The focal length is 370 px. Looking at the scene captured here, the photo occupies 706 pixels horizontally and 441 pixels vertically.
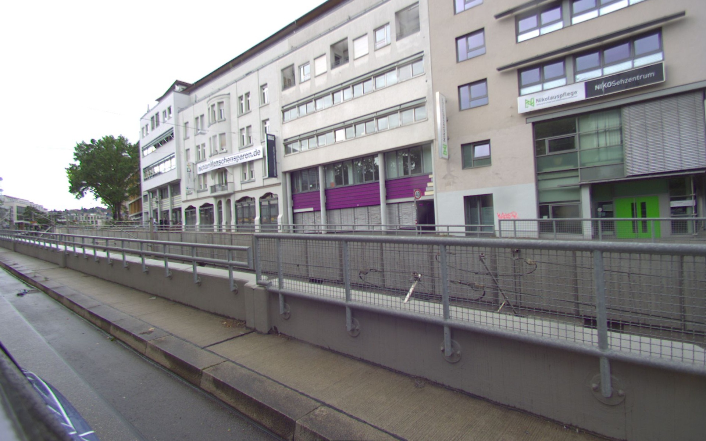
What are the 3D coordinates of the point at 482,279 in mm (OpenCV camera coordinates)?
(3944, 1697, 10693)

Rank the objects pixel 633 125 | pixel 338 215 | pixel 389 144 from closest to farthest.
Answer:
1. pixel 633 125
2. pixel 389 144
3. pixel 338 215

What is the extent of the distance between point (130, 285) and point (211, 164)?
36.6 m

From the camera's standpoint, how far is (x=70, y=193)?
6610cm

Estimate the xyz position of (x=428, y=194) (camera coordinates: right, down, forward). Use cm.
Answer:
(566, -167, 2549)

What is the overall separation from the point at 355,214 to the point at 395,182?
182 inches

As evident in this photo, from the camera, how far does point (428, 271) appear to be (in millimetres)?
11823

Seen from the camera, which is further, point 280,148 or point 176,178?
point 176,178

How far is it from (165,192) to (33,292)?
5097 centimetres

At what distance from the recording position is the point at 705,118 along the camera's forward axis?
16289mm

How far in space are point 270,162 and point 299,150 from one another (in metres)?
3.43

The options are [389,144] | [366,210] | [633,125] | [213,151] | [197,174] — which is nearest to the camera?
[633,125]

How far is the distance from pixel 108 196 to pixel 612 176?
7759 cm

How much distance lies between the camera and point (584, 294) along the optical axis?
9.05 m

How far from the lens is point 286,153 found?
3466cm

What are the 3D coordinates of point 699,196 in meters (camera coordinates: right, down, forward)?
(16.99, -1.05, 17.73)

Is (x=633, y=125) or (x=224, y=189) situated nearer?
(x=633, y=125)

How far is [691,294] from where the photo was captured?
7.75 m

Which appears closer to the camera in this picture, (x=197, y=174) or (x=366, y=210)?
(x=366, y=210)

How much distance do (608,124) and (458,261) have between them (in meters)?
14.1

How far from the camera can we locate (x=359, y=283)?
13.7 meters

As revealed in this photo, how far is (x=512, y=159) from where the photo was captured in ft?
69.8

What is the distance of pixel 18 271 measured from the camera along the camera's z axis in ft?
35.4
